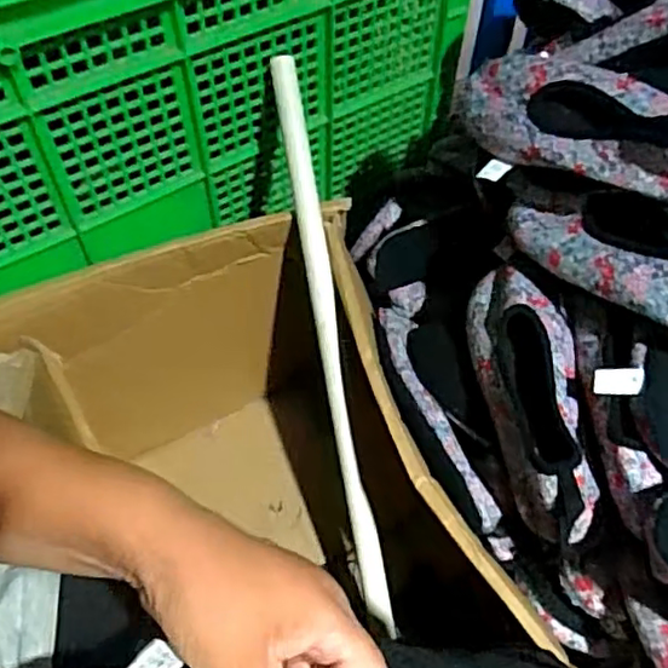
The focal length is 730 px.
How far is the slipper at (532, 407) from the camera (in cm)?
59.8
